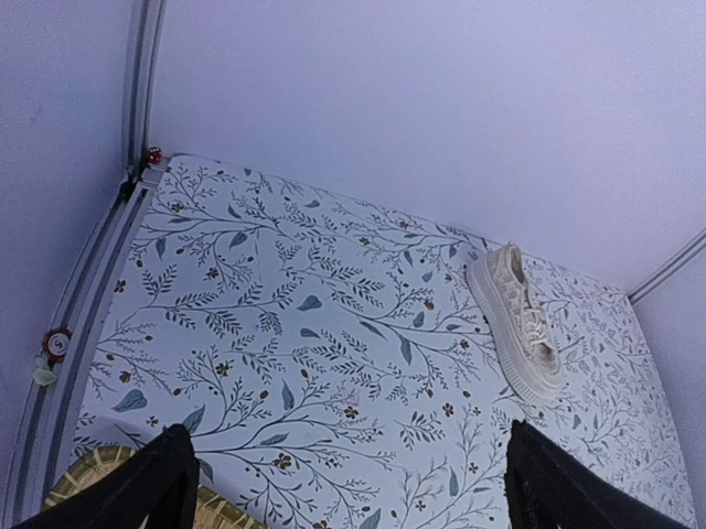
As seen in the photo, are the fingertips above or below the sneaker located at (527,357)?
Below.
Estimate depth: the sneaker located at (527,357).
Around 46.1cm.
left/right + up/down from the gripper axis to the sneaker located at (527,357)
Right: 24.1cm / down: 23.2cm.
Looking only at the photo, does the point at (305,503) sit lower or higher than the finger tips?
Lower.
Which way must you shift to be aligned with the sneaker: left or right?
Right.
